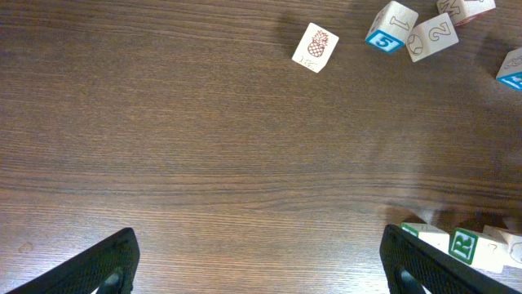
- Aligning with the pineapple-printed cube @ (x=318, y=43). Lateral correction? Vertical correction?
a: left by 5.3 cm, down by 5.1 cm
b: right by 5.3 cm, up by 5.1 cm
c: left by 5.3 cm, up by 5.1 cm
d: right by 5.3 cm, down by 5.1 cm
- b: right by 5.3 cm, up by 5.1 cm
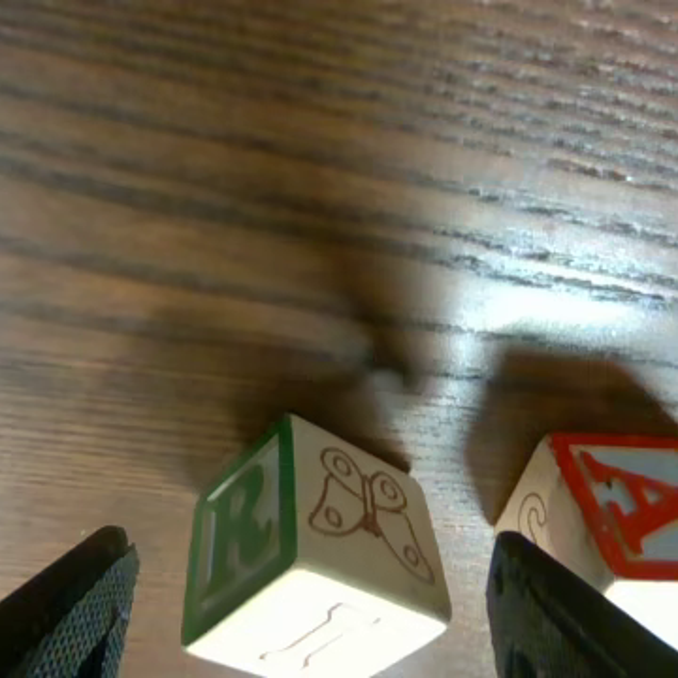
- Aligning with the red-faced cube @ (x=624, y=505). Lateral correction? Vertical correction?
a: right by 5.0 cm, up by 0.7 cm
b: left by 5.0 cm, up by 0.7 cm
- a: right by 5.0 cm, up by 0.7 cm
